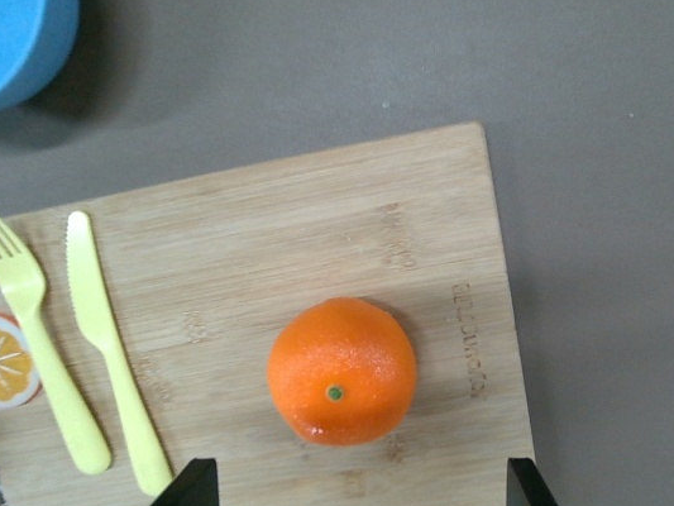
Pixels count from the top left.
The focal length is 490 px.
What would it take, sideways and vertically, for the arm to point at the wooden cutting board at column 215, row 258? Shift 0.090 m left and 0.066 m up.
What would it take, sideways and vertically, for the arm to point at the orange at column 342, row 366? Shift 0.014 m left and 0.019 m up.
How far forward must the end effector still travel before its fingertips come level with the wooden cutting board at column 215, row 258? That'd be 0.116 m.
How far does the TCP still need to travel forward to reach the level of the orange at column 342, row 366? I'd say 0.064 m.
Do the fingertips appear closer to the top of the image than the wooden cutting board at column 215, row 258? No.
